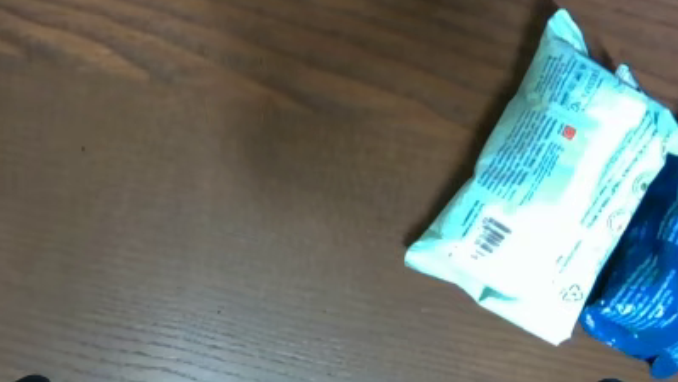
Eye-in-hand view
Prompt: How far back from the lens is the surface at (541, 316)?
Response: 25.5 centimeters

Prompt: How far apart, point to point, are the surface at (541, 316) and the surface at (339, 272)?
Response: 9.5 centimeters

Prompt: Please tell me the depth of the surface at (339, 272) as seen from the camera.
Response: 26.2 centimeters

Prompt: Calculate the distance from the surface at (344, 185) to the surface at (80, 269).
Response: 12.9 centimeters

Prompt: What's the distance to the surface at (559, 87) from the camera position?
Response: 24.6 centimeters

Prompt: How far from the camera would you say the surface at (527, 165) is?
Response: 24.4 centimeters

